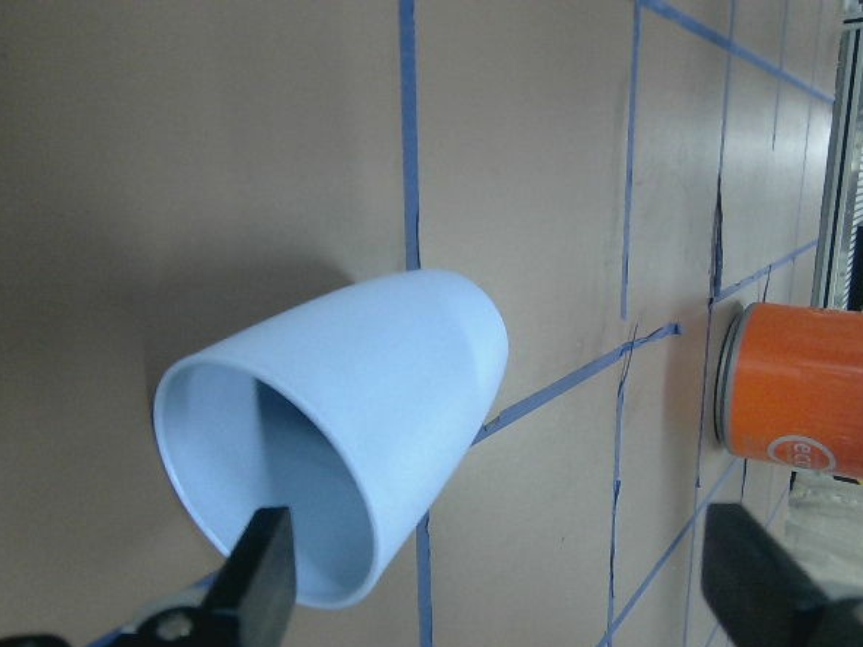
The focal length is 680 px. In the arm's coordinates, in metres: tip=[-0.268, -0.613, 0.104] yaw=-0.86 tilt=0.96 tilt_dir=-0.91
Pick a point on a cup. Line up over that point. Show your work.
Cup: at (338, 412)
Going straight down, the gripper lands at: (398, 482)
Gap right in the image ≈ -0.013 m
Gap up in the image ≈ 0.022 m
Image right, in the arm's axes = (cos(yaw), sin(yaw)) = (cos(-0.86), sin(-0.86)) = (0.652, -0.758)
Image up, in the arm's axes = (-sin(yaw), cos(yaw)) = (0.758, 0.652)
Move = gap right * image right + gap up * image up = -0.013 * (0.652, -0.758) + 0.022 * (0.758, 0.652) = (0.008, 0.024) m
New position = tip + move = (-0.268, -0.613) + (0.008, 0.024) = (-0.260, -0.589) m
Distance to move = sqrt(0.008^2 + 0.024^2) = 0.025 m
Lined up already (within 0.02 m)? 0.025 >= 0.02, so no
